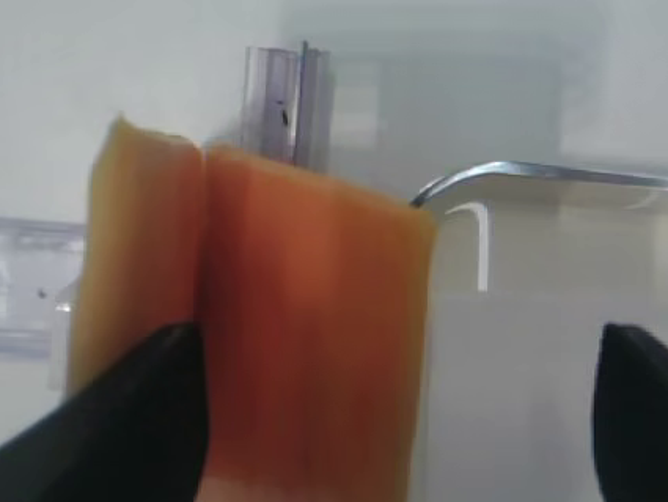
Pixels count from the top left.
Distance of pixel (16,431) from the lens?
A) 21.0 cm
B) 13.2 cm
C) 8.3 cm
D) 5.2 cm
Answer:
A
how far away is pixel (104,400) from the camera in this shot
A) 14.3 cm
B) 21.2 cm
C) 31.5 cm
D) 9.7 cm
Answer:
D
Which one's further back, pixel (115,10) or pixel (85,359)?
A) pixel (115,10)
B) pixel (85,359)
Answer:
A
